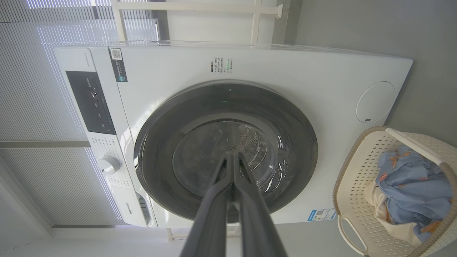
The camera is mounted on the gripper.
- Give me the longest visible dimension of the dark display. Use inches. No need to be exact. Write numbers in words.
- Six inches.
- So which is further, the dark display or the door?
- The door.
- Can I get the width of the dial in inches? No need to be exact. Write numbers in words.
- Two inches.
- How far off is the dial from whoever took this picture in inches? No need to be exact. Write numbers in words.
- Eighteen inches.
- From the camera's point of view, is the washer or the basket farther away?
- The basket.
